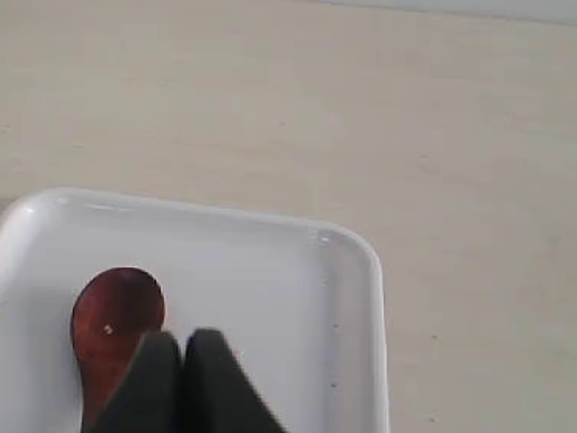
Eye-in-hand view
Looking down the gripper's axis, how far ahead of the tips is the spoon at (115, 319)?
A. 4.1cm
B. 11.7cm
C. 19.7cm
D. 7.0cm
C
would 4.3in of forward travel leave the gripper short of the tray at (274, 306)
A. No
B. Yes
B
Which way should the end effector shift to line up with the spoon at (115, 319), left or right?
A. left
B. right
A
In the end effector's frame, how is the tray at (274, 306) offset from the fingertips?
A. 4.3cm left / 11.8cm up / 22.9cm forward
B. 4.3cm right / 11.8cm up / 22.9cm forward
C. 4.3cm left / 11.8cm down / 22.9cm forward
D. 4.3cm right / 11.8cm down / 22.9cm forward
D
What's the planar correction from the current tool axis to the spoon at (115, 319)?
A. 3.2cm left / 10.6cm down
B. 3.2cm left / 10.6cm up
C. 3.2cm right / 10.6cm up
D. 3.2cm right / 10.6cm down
A
